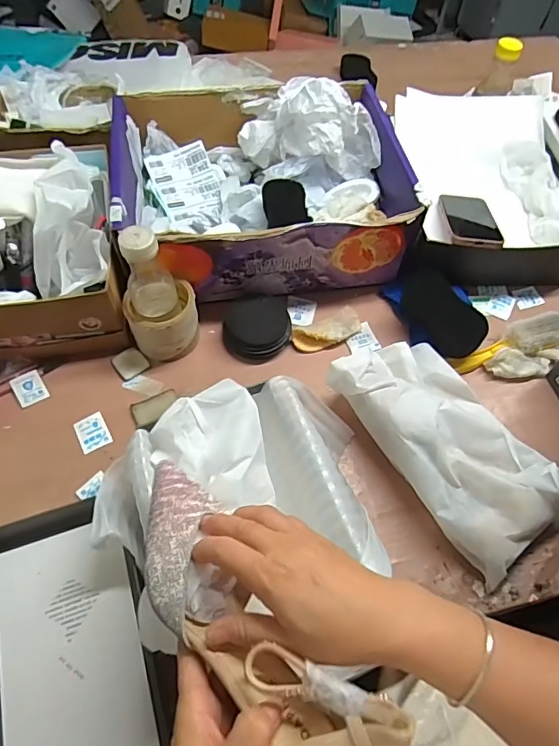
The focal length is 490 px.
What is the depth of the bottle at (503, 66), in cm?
80.6
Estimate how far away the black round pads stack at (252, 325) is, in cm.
67.8
